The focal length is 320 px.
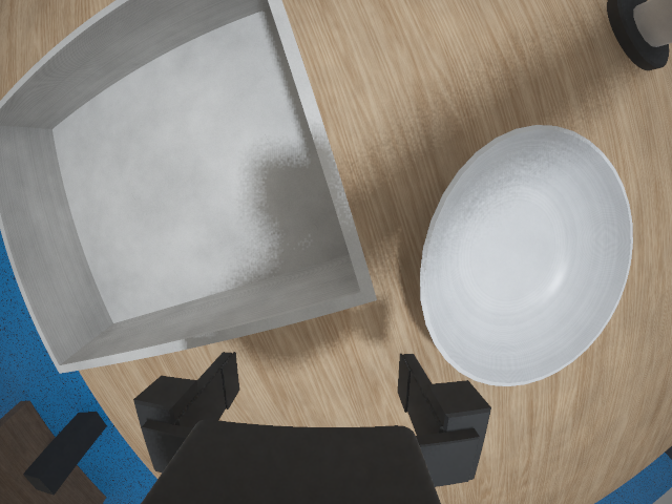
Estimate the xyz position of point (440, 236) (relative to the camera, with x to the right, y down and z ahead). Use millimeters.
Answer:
(67, -10, 199)

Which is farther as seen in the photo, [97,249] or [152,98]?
[97,249]

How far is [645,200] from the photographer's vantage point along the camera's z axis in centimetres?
21.6

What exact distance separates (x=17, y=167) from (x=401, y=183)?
0.985 ft

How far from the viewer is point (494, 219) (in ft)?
0.717

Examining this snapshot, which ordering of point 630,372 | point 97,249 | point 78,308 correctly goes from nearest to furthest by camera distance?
point 78,308
point 97,249
point 630,372

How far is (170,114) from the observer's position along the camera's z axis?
202mm

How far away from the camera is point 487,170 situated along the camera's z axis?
192 mm

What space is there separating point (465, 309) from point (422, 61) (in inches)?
7.24

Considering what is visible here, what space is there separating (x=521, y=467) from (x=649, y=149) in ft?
1.281

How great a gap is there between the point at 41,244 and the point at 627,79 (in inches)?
21.06

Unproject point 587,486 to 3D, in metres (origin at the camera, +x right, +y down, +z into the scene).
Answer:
(0.424, 0.396, 0.322)

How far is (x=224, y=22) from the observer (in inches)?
7.17

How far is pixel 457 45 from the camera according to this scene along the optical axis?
0.192 meters

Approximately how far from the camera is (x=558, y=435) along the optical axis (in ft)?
0.920

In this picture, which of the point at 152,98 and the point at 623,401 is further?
the point at 623,401

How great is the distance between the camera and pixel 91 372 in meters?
0.260
